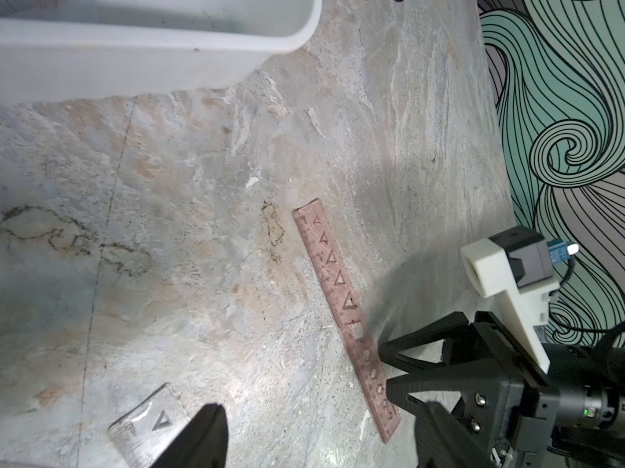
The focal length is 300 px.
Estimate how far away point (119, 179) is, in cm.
14.8
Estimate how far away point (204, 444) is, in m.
0.078
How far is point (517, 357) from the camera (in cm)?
21.4
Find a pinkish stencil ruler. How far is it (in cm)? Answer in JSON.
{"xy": [334, 281], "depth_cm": 24.0}
